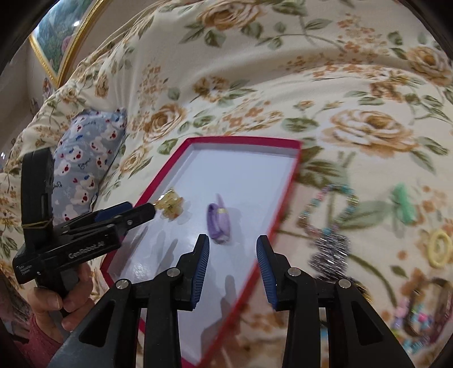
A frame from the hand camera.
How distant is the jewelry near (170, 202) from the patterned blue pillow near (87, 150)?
~52.6 cm
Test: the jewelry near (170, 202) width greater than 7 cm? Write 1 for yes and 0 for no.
0
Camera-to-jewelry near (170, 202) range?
~23.6 cm
